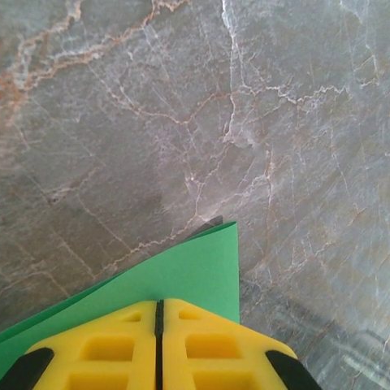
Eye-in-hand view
Sideways move to line up with the sheet at (191, 268), please. Give it in mm.

Right: 10 millimeters

Along the approach direction, how far must the gripper still advance to reach the sheet at (191, 268) in mm?

6 millimeters

how much up/down does the arm need to go, in the tool frame, to face the sheet at (191, 268) straight on
Give it in mm.

Up: 12 millimeters

